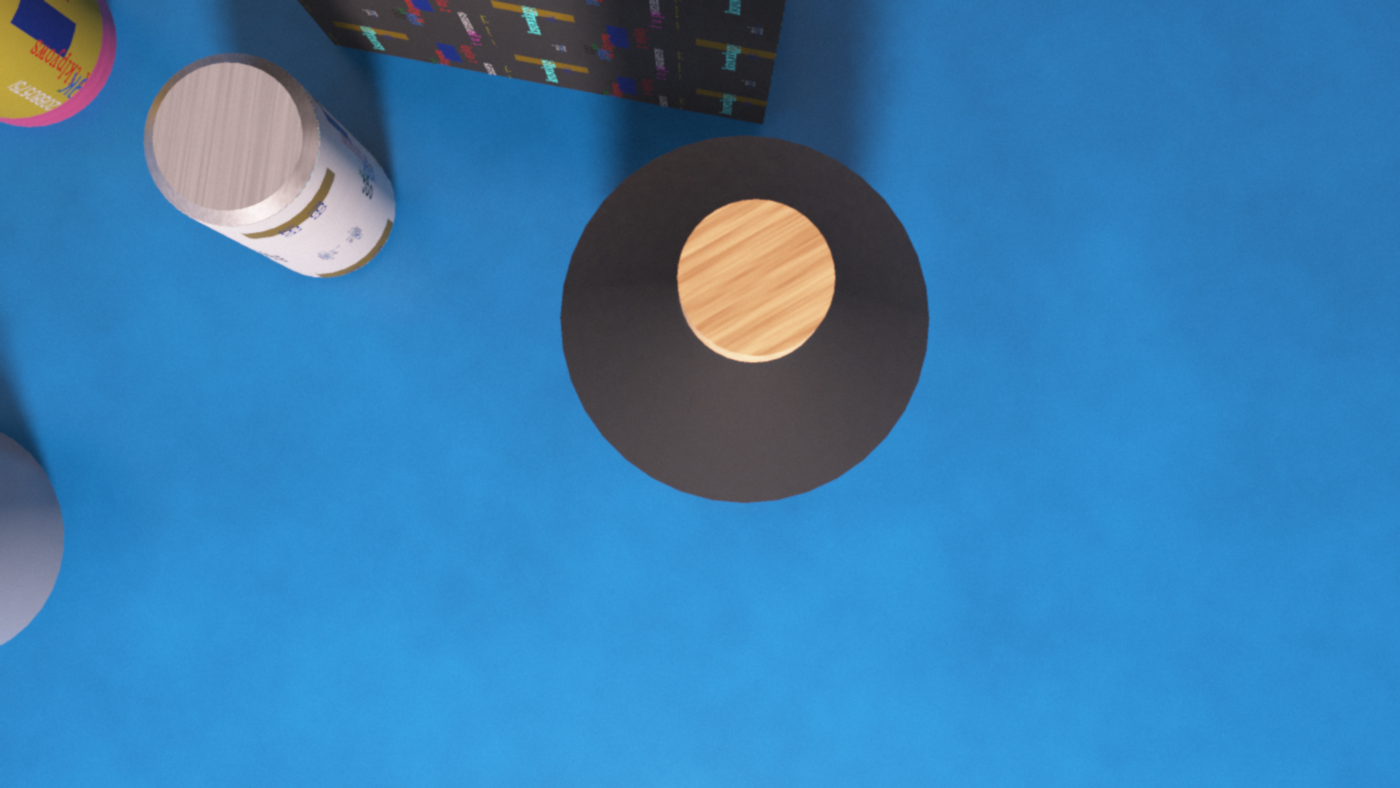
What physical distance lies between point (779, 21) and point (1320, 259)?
0.26m

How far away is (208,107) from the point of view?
49.4cm

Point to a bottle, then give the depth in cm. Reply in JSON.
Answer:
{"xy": [744, 319], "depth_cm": 31.3}

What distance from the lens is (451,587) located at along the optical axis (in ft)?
2.03

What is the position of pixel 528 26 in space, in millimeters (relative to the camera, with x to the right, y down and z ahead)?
(-57, -122, 547)

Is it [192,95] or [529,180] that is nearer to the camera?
[192,95]

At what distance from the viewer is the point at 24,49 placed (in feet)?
1.84

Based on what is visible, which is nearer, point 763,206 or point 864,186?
point 763,206

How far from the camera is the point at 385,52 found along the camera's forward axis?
626mm

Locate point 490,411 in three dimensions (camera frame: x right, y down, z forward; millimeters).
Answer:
(-79, 7, 623)

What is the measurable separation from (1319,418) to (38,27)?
1.589 ft

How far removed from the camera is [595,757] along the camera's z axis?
0.62m

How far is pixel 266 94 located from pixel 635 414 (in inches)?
7.57

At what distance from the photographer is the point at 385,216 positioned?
1.989 feet

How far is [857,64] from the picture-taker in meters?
0.63

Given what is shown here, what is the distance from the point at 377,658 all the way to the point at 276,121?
220 millimetres

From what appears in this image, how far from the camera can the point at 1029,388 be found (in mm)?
624

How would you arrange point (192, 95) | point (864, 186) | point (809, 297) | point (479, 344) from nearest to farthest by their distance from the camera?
point (809, 297) < point (864, 186) < point (192, 95) < point (479, 344)
